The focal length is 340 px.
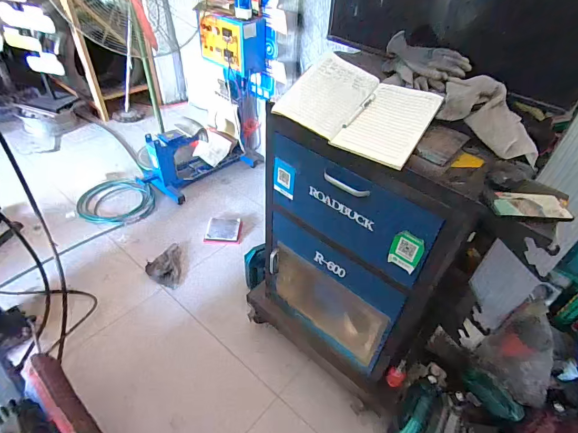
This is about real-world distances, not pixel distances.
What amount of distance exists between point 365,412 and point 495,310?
63.5cm

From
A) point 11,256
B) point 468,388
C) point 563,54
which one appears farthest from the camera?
point 11,256

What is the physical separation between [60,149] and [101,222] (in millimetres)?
739

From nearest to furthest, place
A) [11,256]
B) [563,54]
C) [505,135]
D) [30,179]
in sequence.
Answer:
[505,135] → [563,54] → [11,256] → [30,179]

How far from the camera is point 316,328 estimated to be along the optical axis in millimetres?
1446

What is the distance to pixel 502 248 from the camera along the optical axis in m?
1.053

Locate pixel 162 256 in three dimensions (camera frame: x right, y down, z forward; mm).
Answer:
(-688, 220, 1949)

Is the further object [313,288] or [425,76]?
[313,288]

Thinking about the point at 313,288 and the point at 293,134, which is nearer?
the point at 293,134

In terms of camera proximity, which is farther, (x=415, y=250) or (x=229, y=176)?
(x=229, y=176)

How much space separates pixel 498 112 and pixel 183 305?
158.4 cm

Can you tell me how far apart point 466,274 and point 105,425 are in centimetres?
143.2

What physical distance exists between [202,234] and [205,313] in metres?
0.517

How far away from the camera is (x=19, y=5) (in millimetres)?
1933

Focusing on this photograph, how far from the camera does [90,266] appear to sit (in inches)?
71.12

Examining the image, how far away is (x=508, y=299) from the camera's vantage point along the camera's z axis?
1110 mm

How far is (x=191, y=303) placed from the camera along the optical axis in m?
1.775

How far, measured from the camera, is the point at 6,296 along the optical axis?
1.722 meters

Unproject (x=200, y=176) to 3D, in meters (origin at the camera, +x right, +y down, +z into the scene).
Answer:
(-0.593, -0.271, 2.386)

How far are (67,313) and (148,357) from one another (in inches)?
16.01

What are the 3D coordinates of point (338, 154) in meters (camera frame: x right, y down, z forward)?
(0.125, -0.152, 0.832)

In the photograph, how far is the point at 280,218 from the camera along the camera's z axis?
1.173m

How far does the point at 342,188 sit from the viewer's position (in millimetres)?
869
